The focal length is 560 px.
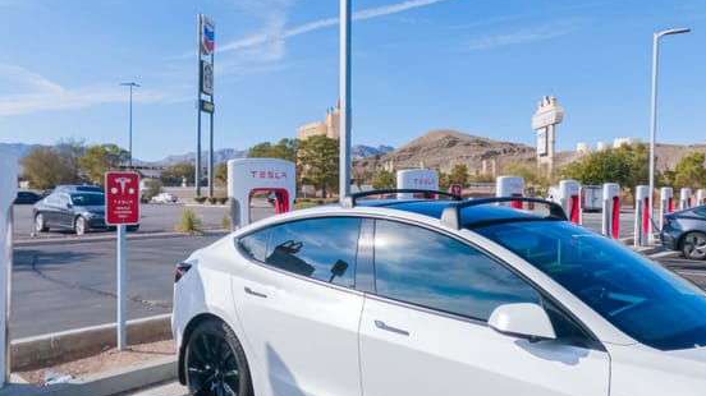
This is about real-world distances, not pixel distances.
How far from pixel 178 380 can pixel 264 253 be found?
1.51m

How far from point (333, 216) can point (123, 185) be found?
2.45m

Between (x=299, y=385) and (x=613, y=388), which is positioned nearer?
(x=613, y=388)

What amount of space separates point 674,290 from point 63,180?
263 ft

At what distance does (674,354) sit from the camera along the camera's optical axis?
224 centimetres

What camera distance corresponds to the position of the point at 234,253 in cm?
398

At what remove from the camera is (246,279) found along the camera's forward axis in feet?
12.1

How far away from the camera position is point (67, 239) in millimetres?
15163

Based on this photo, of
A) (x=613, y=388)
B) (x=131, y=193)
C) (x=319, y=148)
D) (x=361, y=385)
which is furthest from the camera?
(x=319, y=148)

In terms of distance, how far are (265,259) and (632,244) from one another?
47.7 ft

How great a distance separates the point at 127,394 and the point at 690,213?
1302 centimetres

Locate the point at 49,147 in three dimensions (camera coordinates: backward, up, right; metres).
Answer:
(-74.48, 6.69, -40.26)

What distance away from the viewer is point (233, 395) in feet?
11.9

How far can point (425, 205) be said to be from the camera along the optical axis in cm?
345

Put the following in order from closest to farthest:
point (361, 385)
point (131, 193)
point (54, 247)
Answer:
point (361, 385) < point (131, 193) < point (54, 247)

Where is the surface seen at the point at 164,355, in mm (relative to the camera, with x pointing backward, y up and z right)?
(-4929, -1386, -1655)

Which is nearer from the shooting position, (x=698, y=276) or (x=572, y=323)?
(x=572, y=323)

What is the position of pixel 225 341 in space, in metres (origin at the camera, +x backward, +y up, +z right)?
(-3.70, -0.95, -0.84)

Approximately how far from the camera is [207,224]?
24.3 metres

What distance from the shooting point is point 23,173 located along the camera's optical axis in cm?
7488

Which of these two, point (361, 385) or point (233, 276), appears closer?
point (361, 385)

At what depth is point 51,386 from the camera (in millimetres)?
4087

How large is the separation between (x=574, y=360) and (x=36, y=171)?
262ft
